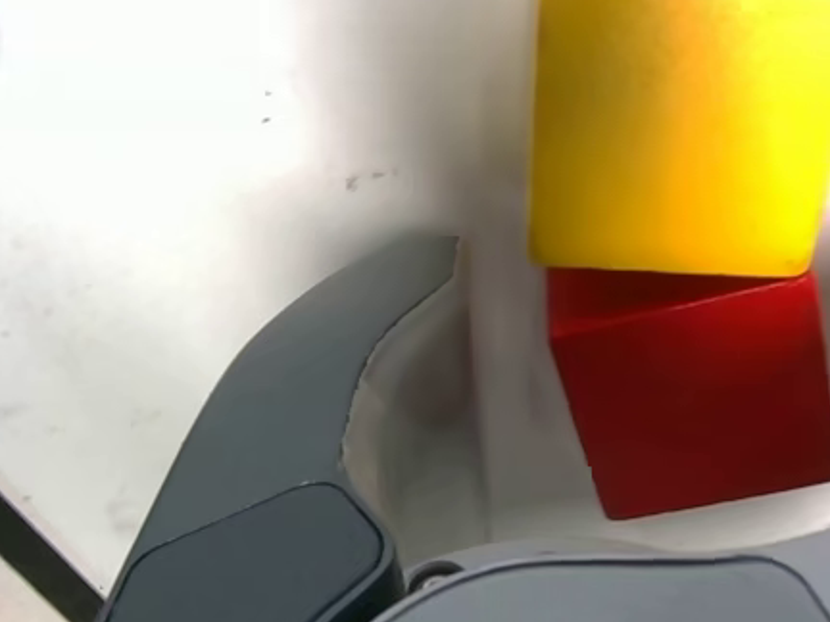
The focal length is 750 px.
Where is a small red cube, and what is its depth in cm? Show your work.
Position in the image: (698, 392)
Opposite edges: (568, 396), (827, 366)
Apparent span = sqrt((827 - 568)^2 + (396 - 366)^2) = 261 px
Real span: about 3.9 cm
Depth = focal length * real span / apparent span = 750 * 3.9 / 261 = 11.2 cm
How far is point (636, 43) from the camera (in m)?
0.094
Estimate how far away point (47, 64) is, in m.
0.141
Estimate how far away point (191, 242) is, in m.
0.157
